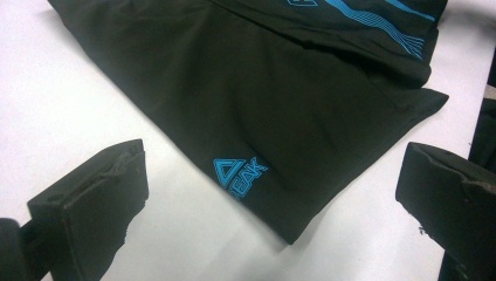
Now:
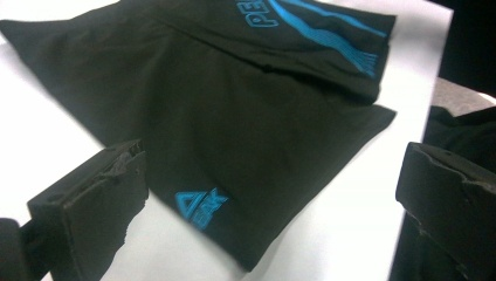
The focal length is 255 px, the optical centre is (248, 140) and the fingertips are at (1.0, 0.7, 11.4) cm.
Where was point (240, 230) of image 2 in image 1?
[280, 202]
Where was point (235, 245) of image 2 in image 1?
[275, 217]
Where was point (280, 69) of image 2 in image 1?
[321, 46]
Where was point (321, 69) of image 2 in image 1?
[365, 48]
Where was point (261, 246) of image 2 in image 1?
[303, 219]
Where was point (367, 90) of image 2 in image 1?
[416, 72]
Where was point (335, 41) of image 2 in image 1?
[379, 22]
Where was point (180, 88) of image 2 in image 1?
[218, 59]
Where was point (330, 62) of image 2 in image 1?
[375, 41]
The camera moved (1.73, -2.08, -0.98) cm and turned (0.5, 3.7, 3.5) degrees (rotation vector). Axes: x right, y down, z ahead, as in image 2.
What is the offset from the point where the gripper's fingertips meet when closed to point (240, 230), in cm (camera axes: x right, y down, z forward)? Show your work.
Same point in image 1: (280, 202)
Lens distortion: small
With the camera's turn undone = (280, 202) rotated by (-0.5, -3.7, -3.5) degrees = (267, 202)
Parallax in y = 202 − 230 = -28 px
Pixels from centre = 202 − 140 = 62 px
Depth = (focal length × move down − pixels from centre × move ahead) / parallax = (255 × (-2.08) − 62 × (-0.98)) / (-28) = (-530.4 − (-60.76)) / (-28) = -469.64 / (-28) = 16.8 cm
Right of the camera = (x − centre x) × depth / focal length = (240 − 248) × 16.8 / 255 = -0.5 cm
Down from the camera = (y − centre y) × depth / focal length = (230 − 140) × 16.8 / 255 = 5.9 cm
Offset = (right, down, depth) − fingertips = (-0.5, 5.9, 16.8) − (1.0, 0.7, 11.4) = (-1.5, 5.2, 5.4) cm
Between the fingers? no
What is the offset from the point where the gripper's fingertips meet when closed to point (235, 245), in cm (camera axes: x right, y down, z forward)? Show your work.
Same point in image 1: (275, 217)
Lens distortion: small
With the camera's turn undone = (275, 217) rotated by (-0.5, -3.7, -3.5) degrees = (263, 218)
Parallax in x = 263 − 235 = 28 px
Pixels from centre = 263 − 248 = 15 px
Depth = (focal length × move right − pixels from centre × move ahead) / parallax = (255 × 1.73 − 15 × (-0.98)) / 28 = (441.15 − (-14.7)) / 28 = 455.85 / 28 = 16.3 cm
Right of the camera = (x − centre x) × depth / focal length = (235 − 248) × 16.3 / 255 = -0.8 cm
Down from the camera = (y − centre y) × depth / focal length = (245 − 140) × 16.3 / 255 = 6.7 cm
Offset = (right, down, depth) − fingertips = (-0.8, 6.7, 16.3) − (1.0, 0.7, 11.4) = (-1.8, 6.0, 4.9) cm
Between the fingers? no
